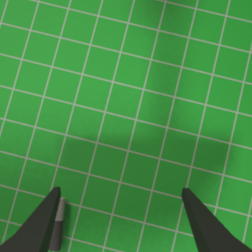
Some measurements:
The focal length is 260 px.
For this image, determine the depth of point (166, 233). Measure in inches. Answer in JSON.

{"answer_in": 8.8}

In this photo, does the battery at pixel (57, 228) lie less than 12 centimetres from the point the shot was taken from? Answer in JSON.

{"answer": false}

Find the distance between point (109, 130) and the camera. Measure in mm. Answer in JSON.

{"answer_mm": 235}

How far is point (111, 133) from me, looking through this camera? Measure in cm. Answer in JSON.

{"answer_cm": 23.5}

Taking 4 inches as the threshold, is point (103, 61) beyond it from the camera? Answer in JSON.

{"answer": true}

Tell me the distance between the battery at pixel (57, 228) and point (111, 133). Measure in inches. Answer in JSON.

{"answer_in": 3.7}

